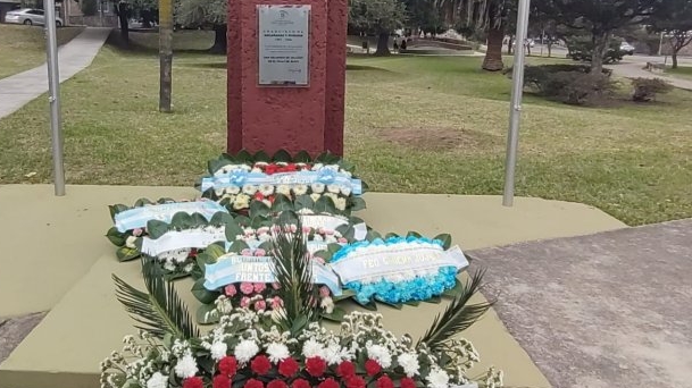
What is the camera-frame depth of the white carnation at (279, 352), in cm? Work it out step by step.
Edge pixels: (267, 354), (287, 346)
Real size parallel to the image plane: about 6.3 cm
Apparent size = sqrt((287 - 267)^2 + (354 - 346)^2) = 22 px
Focal length: about 620 px
Distance from the camera = focal length * real size / apparent size = 620 * 6.3 / 22 = 177.5 cm
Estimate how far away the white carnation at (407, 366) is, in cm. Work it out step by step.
Edge pixels: (408, 353), (408, 377)
Real size parallel to the image plane: about 7.2 cm
Apparent size = 377 - 353 = 24 px
Distance from the camera = focal length * real size / apparent size = 620 * 7.2 / 24 = 186.0 cm
